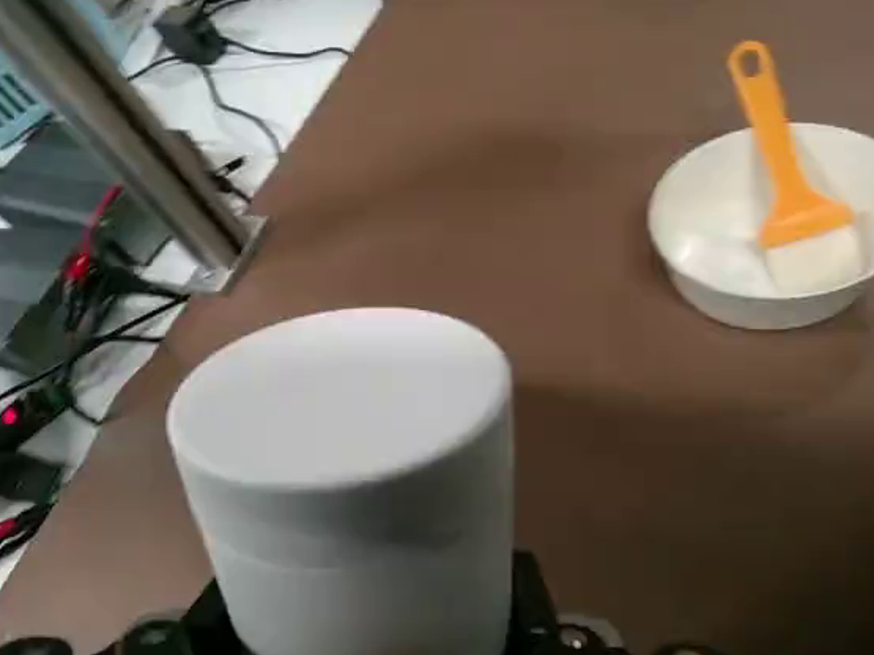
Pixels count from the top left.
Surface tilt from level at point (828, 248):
24°
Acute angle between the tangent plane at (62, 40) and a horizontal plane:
89°
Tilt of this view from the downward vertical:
40°
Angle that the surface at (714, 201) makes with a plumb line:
33°
